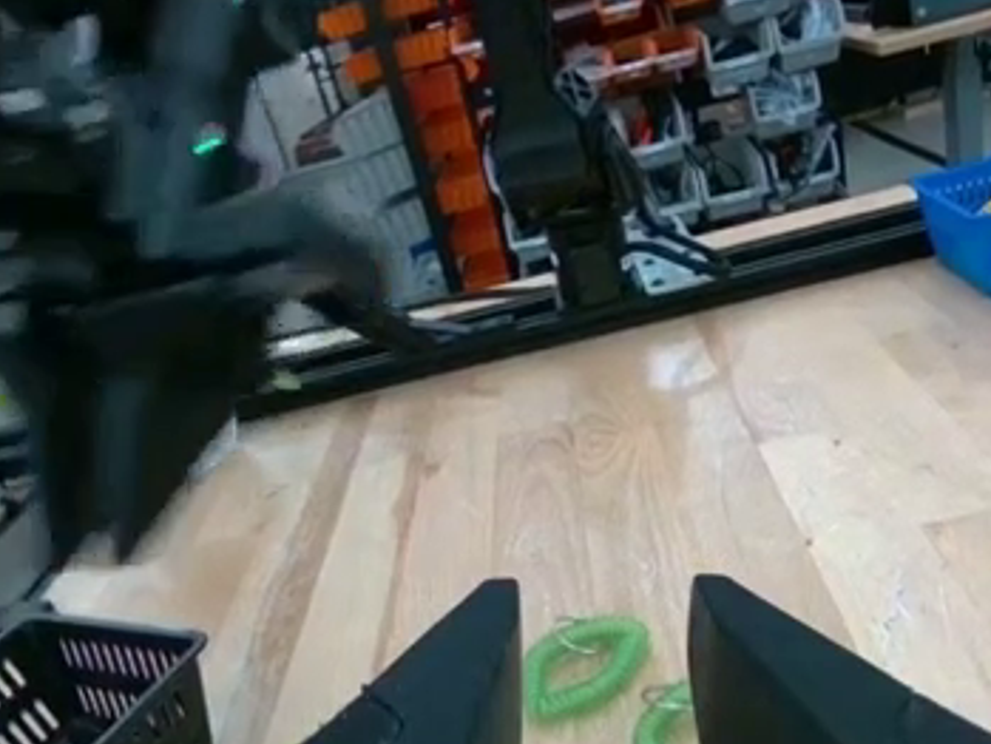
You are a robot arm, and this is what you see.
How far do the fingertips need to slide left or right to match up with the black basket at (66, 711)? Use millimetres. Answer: 207 millimetres left
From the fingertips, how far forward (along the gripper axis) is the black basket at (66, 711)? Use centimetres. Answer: 24.3 centimetres
